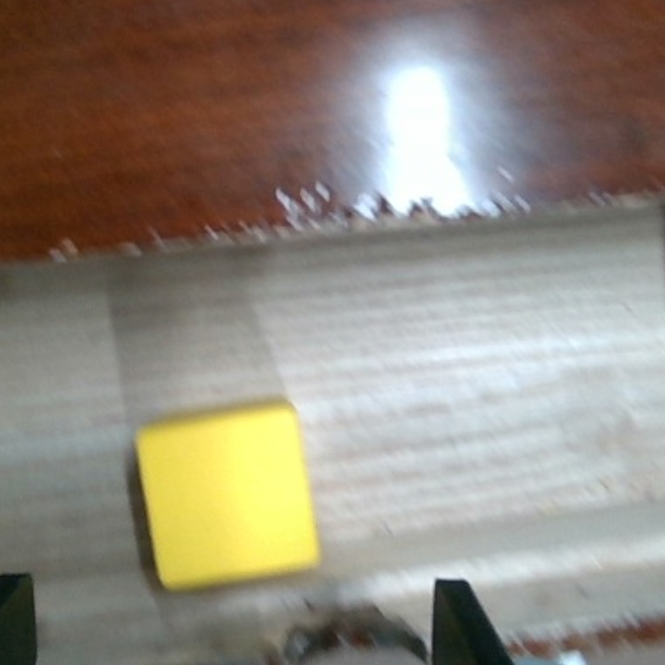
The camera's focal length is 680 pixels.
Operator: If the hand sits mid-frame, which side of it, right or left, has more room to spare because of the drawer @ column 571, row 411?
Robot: left
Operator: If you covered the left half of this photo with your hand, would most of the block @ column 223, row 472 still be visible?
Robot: no
